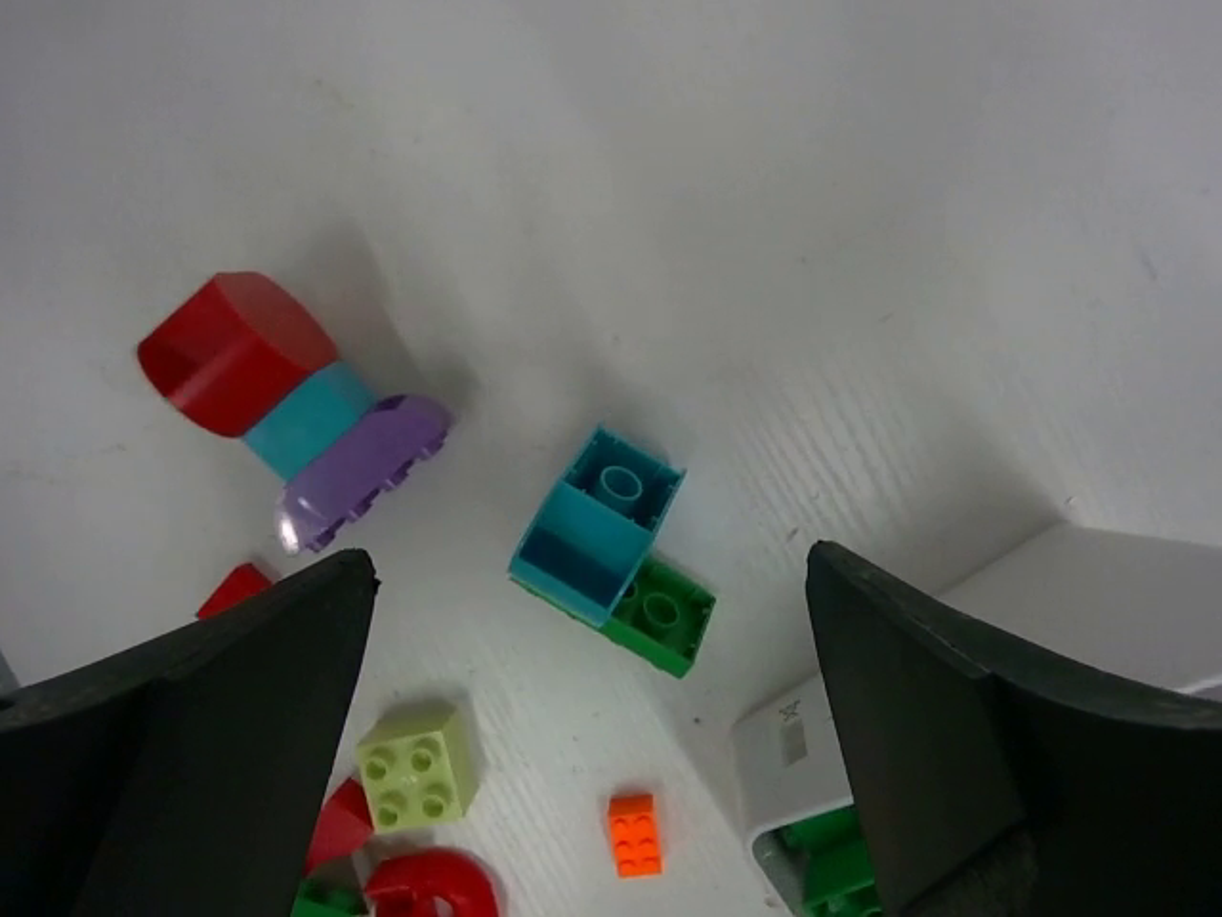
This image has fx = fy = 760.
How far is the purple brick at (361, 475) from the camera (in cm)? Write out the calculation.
Real span ≈ 2.0 cm
Opposite edges: (334, 443), (378, 494)
Apparent span = √((378 − 334)² + (494 − 443)²) = 67 px
Depth = focal length × real span / apparent span = 760 × 2.0 / 67 = 22.7 cm
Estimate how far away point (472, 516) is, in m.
0.265
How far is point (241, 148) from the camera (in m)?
0.264
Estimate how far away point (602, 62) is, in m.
0.255
